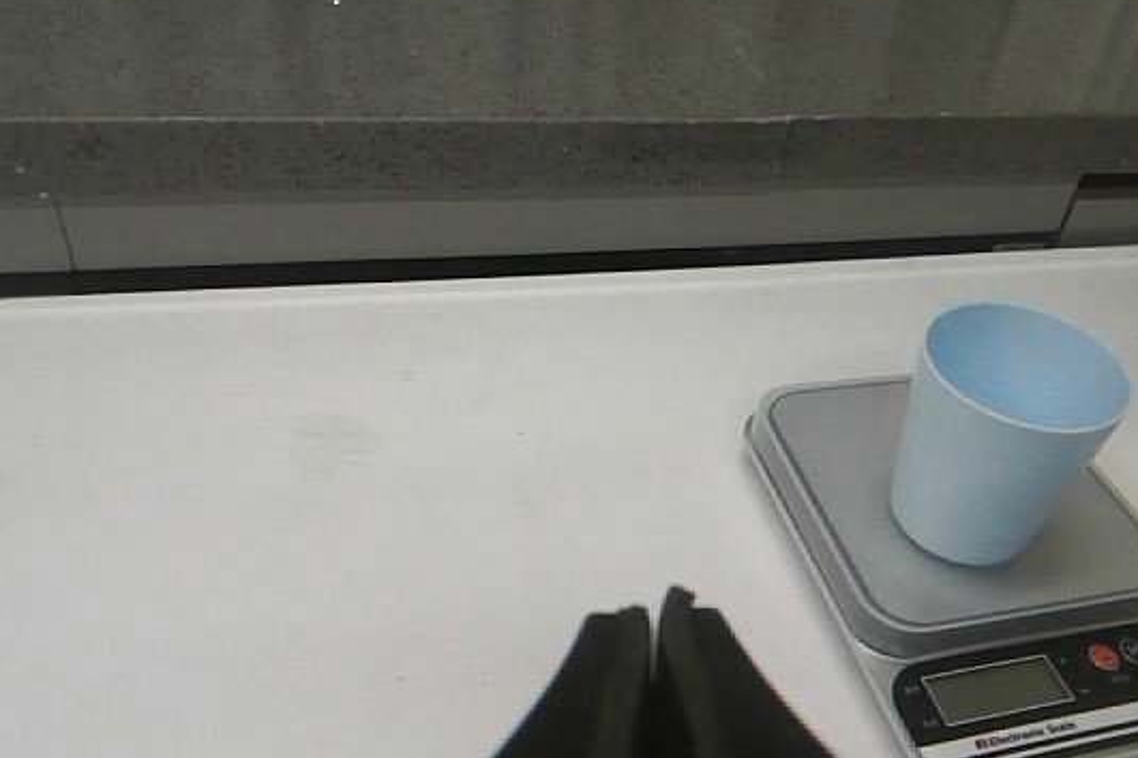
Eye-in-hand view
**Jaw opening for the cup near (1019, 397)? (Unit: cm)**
Around 6.4 cm, I'd say.

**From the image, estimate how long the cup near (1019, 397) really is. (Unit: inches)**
It measures roughly 4.0 in.

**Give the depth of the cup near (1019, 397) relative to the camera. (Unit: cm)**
Close to 42.1 cm.

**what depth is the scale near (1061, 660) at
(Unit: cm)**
Its depth is about 40.5 cm.

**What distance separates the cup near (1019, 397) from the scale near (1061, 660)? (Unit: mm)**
Looks like 103 mm.

